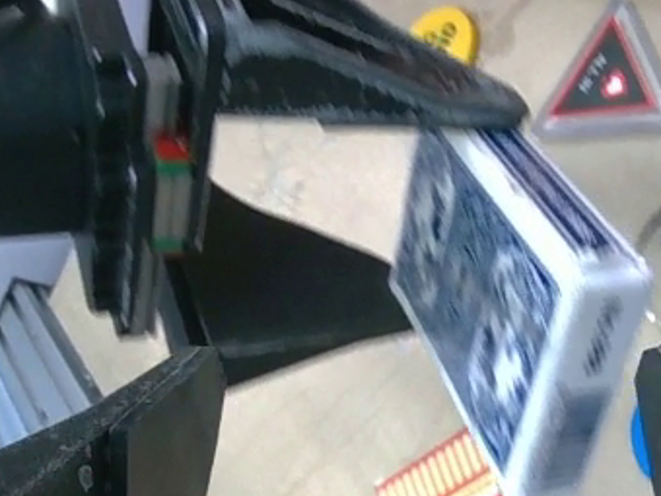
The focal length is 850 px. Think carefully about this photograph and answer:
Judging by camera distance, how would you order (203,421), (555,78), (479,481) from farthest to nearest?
(555,78) → (479,481) → (203,421)

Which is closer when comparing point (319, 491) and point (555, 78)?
point (555, 78)

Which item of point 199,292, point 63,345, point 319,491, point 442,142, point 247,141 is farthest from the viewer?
point 63,345

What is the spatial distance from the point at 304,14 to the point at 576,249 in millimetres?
84

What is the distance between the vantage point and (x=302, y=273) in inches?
10.03

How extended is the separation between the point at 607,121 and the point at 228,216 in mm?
175

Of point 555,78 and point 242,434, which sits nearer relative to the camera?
point 555,78

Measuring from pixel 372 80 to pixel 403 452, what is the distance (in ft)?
0.82

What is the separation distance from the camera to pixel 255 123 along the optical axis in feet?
1.82

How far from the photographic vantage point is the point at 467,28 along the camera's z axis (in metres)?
0.43

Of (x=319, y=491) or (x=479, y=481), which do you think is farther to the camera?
(x=319, y=491)

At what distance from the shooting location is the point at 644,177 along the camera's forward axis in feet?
1.11

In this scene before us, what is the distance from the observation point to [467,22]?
1.410ft

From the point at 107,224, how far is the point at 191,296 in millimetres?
42

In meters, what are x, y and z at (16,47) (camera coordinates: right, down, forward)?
(-0.070, -0.045, 0.203)

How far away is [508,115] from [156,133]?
8.3 centimetres

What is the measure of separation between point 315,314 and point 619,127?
0.18 meters

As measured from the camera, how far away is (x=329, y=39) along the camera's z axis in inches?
7.93

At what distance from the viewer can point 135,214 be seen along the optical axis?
0.19m

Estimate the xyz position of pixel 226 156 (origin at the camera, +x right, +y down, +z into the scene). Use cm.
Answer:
(-6.6, -5.9, 56.7)

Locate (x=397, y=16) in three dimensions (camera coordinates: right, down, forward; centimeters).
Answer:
(3.9, -13.0, 47.8)

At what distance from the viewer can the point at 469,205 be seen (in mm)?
200

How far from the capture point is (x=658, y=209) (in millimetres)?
330
